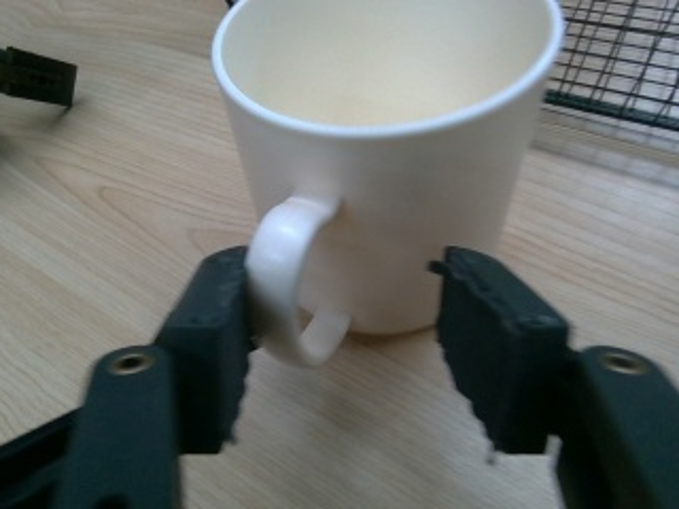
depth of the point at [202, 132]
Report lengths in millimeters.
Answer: Approx. 232 mm
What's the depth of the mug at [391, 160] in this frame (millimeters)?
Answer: Approx. 85 mm
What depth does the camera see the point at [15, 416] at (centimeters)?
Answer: Approx. 15 cm
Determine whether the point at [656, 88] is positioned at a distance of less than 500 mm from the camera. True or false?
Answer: True
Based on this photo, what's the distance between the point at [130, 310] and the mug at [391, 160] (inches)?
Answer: Approx. 5 in
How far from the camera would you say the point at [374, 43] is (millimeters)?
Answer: Approx. 156 mm
